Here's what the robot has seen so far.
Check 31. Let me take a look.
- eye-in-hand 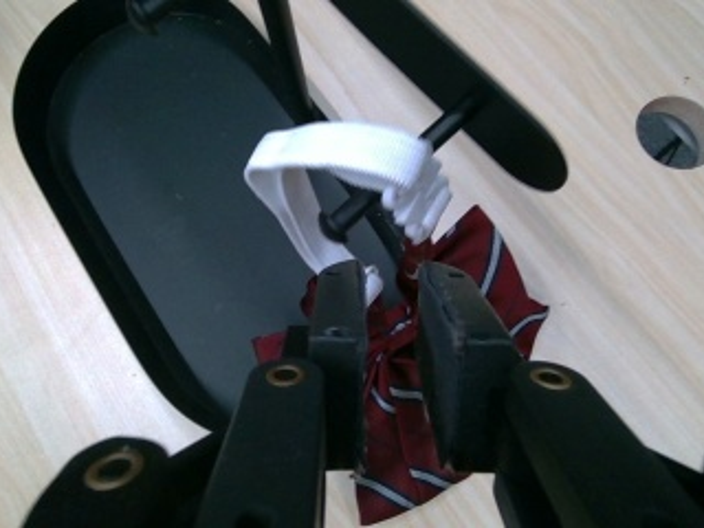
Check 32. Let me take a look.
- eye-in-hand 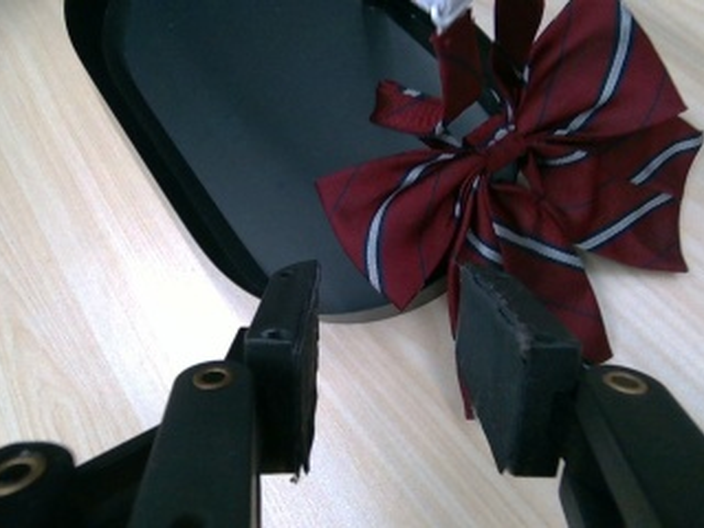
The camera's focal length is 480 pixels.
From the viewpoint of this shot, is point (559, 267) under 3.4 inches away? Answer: No.
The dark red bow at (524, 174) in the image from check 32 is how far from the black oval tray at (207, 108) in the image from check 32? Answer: 6.8 inches.
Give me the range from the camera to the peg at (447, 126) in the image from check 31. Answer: 4.1 inches.
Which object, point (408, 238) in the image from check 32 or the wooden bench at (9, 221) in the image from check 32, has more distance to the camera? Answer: The wooden bench at (9, 221) in the image from check 32.
